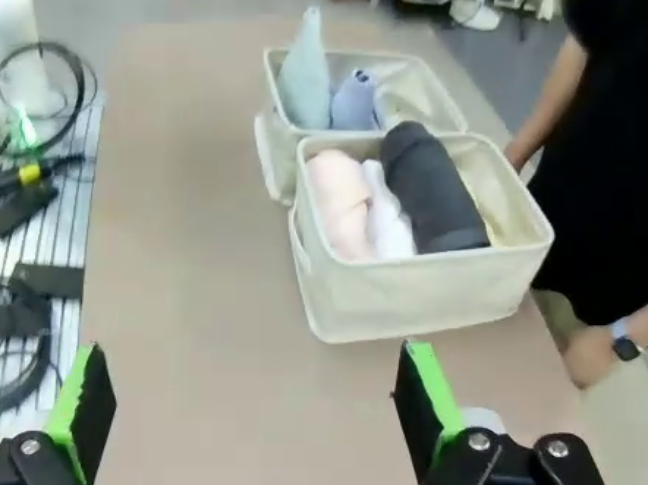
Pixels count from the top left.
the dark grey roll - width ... 3.0 inches
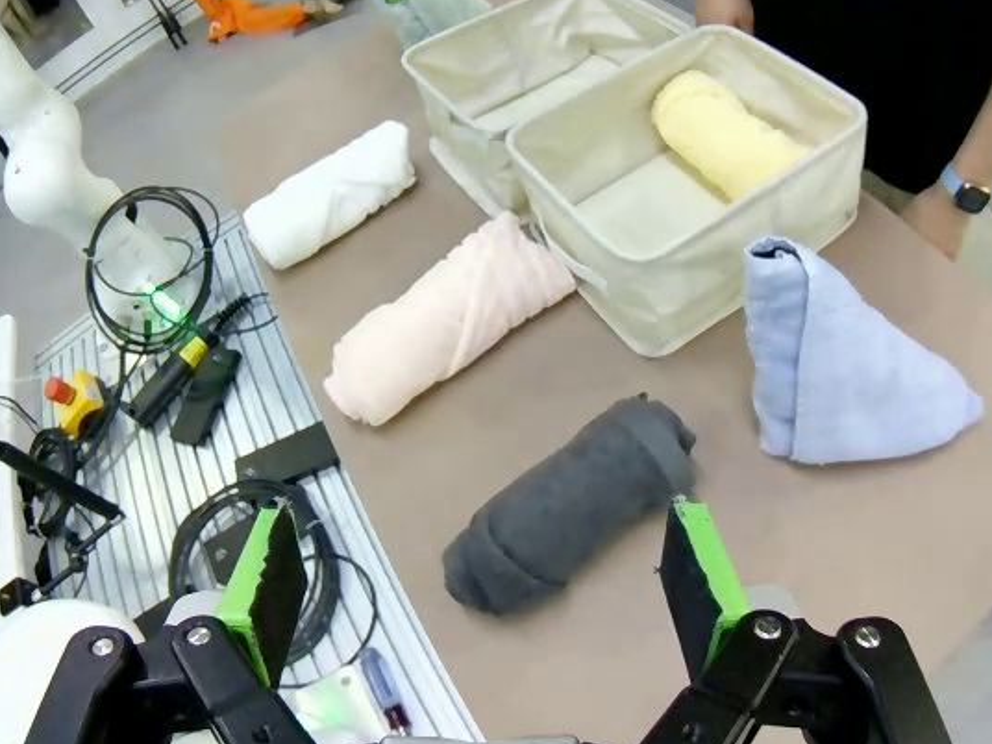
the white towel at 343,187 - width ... 3.5 inches
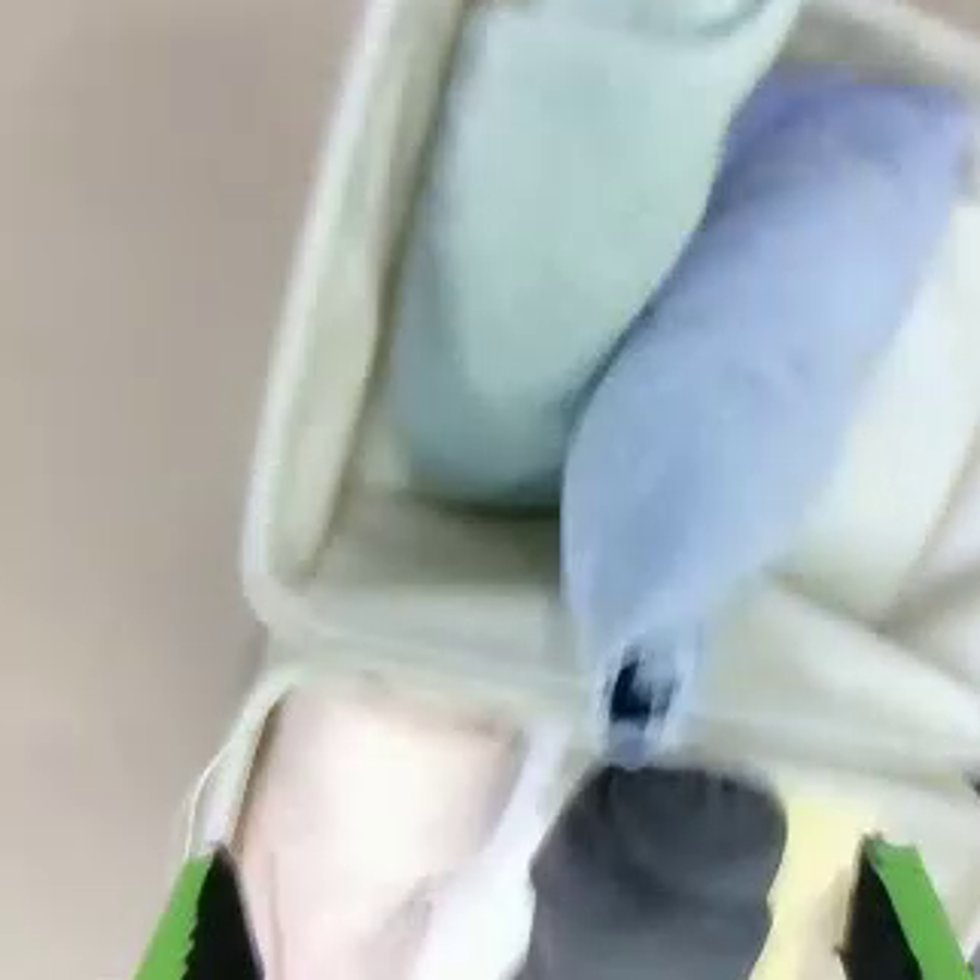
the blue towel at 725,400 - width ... 2.8 inches
